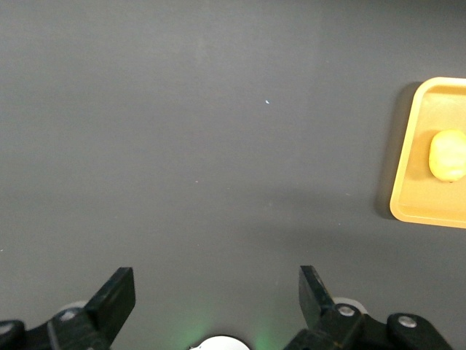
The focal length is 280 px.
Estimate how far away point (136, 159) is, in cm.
59.8
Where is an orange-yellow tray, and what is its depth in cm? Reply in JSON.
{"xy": [423, 200], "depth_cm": 55.1}
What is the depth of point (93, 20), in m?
0.539
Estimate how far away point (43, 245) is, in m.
0.676
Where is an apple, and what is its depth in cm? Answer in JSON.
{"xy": [447, 156], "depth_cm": 47.7}
